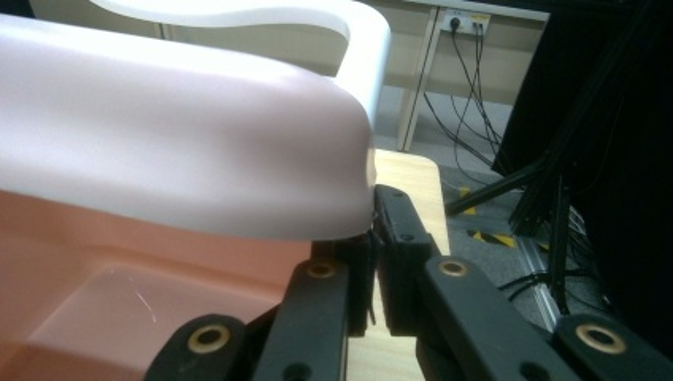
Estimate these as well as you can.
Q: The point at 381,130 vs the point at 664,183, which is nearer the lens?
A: point at 664,183
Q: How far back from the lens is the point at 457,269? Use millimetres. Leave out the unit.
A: 70
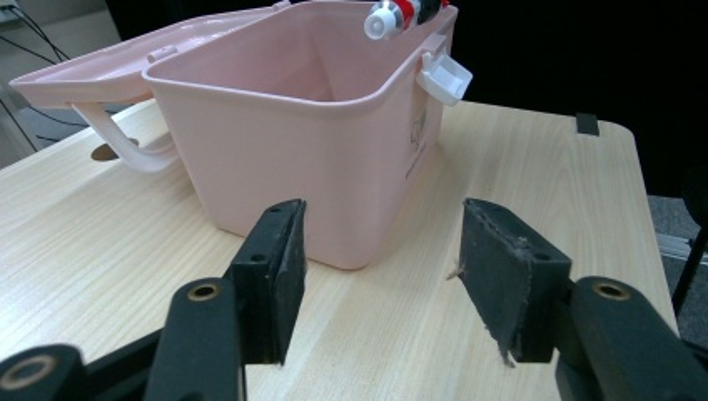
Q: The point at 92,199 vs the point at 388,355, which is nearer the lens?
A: point at 388,355
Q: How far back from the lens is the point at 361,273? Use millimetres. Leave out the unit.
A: 253
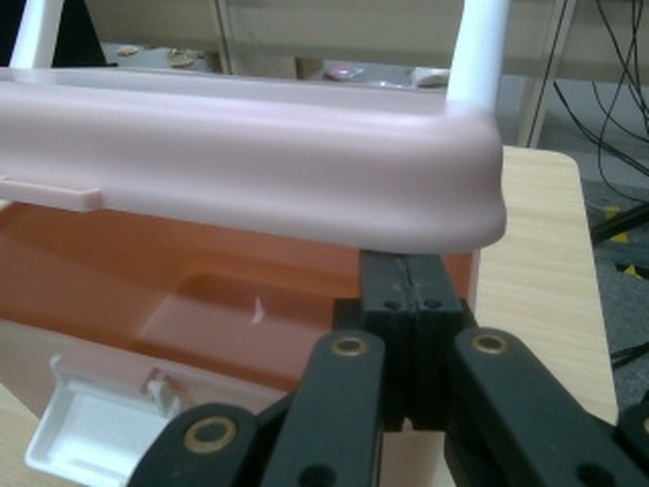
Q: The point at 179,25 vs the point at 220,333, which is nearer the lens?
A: point at 220,333
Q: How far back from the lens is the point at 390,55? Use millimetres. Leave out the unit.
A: 1490
